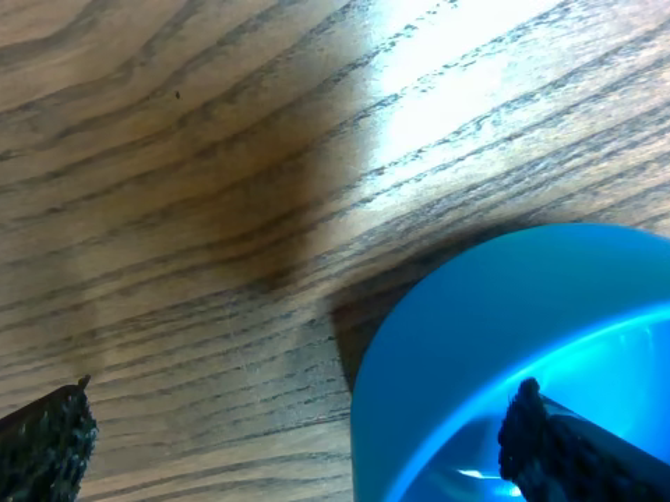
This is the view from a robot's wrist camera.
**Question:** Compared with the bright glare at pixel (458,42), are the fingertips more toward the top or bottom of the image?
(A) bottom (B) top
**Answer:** (A) bottom

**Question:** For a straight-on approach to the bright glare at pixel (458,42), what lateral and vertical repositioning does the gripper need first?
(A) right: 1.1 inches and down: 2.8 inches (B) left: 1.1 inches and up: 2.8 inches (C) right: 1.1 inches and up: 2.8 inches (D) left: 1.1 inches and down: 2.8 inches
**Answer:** (C) right: 1.1 inches and up: 2.8 inches

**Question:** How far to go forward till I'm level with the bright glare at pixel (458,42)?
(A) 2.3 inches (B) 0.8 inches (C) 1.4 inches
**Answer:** (B) 0.8 inches

